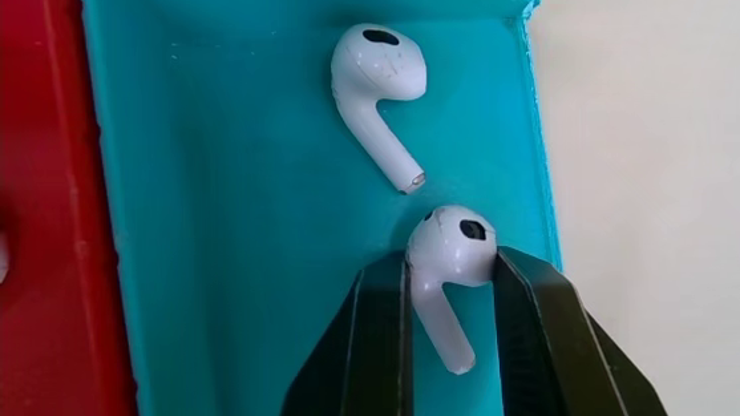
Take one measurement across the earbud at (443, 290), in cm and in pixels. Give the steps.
Actual span ~ 2.6 cm
Endpoints: (433, 344), (460, 206)
Span in pixels = sqrt((460 - 433)**2 + (344 - 206)**2) = 141 px
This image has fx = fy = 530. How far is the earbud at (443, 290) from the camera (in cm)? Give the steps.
Depth = focal length * actual span / span in pixels = 530 * 2.6 / 141 = 9.8 cm
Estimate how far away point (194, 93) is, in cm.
10.4
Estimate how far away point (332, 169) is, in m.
0.109
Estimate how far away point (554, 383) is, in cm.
6.2
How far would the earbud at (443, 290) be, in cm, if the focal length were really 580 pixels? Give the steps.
Depth = focal length * actual span / span in pixels = 580 * 2.6 / 141 = 10.7 cm
